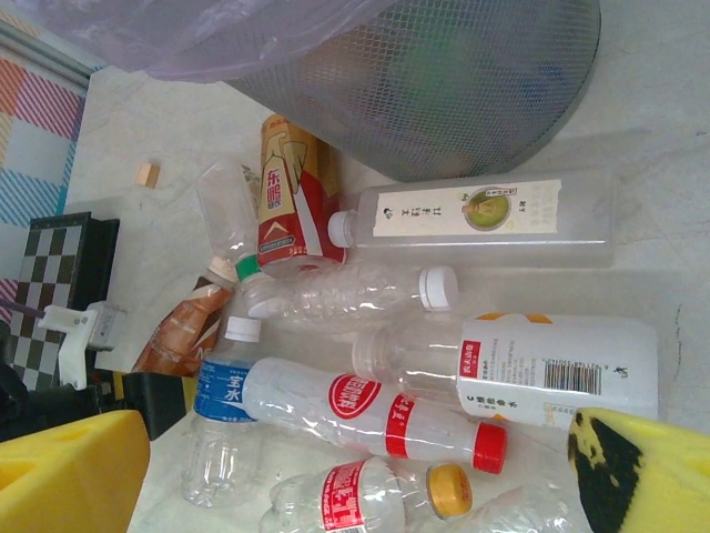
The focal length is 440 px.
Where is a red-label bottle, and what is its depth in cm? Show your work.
Location: (376, 411)
Edges: (246, 385), (505, 450)
Size in the image = √((505 - 246)² + (450 - 385)²) = 267 px
Physical size ≈ 20.2 cm
Depth = focal length · physical size / size in the image = 440 · 20.2 / 267 = 33.3 cm
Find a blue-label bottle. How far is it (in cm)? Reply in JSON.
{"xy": [221, 389], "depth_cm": 36.9}
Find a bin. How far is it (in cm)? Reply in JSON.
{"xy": [444, 77], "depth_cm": 21.1}
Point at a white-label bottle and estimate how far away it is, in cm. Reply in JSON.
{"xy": [555, 368], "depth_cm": 23.1}
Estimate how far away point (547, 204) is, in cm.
25.6
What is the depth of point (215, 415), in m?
0.37
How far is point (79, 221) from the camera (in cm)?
59.1
